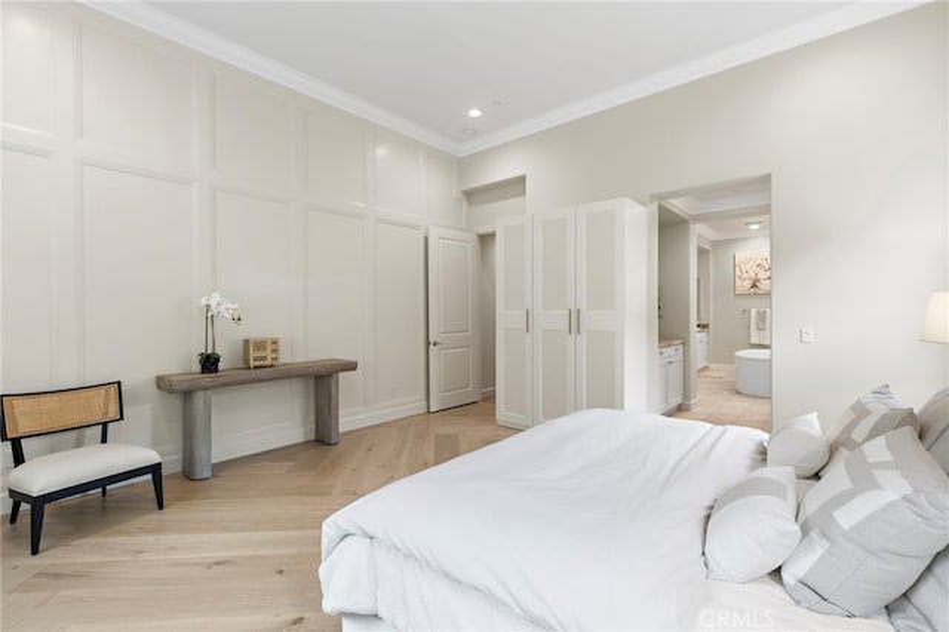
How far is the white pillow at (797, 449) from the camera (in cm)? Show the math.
Edge pixels: (799, 415), (799, 478)
Physical span ~ 23.8 cm
Span in pixels = 478 - 415 = 63 px
Focal length ~ 460 px
Depth = focal length * physical span / span in pixels = 460 * 23.8 / 63 = 173.8 cm
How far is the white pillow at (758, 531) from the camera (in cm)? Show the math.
Edge pixels: (755, 469), (755, 579)
Physical span ~ 27.1 cm
Span in pixels = 579 - 469 = 110 px
Depth = focal length * physical span / span in pixels = 460 * 27.1 / 110 = 113.3 cm
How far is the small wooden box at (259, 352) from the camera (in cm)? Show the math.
Edge pixels: (243, 352), (279, 352)
Physical span ~ 29.3 cm
Span in pixels = 279 - 243 = 36 px
Depth = focal length * physical span / span in pixels = 460 * 29.3 / 36 = 374.4 cm
